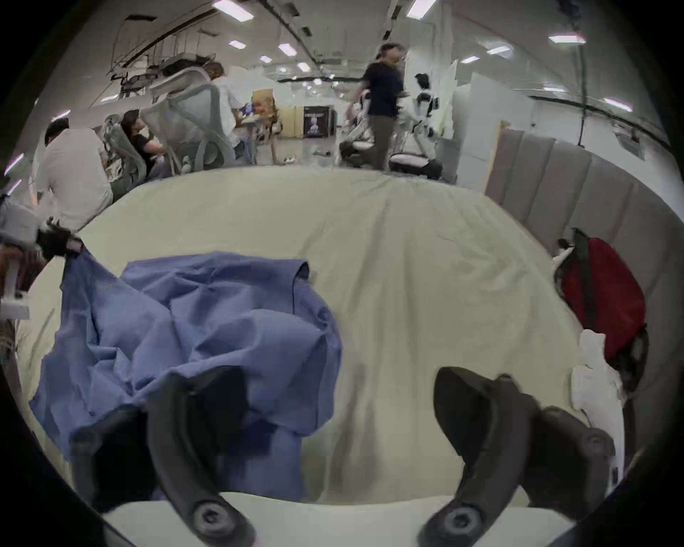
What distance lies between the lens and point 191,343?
0.198m

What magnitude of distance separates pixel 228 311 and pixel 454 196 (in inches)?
29.07

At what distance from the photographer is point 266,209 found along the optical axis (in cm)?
41.3

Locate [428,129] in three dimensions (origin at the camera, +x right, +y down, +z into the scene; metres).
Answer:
(1.100, -1.845, 2.002)

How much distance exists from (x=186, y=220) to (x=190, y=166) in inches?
29.60

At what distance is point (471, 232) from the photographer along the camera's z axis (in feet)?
1.324

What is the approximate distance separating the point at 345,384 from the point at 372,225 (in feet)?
0.956

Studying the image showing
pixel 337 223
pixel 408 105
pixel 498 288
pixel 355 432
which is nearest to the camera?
pixel 355 432

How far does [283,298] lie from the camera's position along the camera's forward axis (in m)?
0.281

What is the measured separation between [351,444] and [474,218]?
575 millimetres

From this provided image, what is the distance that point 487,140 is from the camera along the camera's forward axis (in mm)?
1791

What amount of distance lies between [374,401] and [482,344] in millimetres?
146

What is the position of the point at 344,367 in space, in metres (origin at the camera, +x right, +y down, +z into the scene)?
(0.002, 0.086, 0.173)

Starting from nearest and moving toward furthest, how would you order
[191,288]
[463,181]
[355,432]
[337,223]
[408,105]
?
[355,432] < [191,288] < [337,223] < [408,105] < [463,181]

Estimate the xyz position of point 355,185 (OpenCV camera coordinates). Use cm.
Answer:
(4.0, -26.7, 57.5)

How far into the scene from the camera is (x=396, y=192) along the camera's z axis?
1.829 feet

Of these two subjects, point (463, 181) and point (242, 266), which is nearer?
point (242, 266)

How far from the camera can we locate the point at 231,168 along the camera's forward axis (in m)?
0.757

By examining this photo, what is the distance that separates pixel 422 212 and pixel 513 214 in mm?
446

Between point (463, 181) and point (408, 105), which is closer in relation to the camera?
point (408, 105)

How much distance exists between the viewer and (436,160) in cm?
223.1

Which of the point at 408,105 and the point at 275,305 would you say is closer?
the point at 275,305

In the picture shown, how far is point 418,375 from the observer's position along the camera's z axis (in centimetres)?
16.8
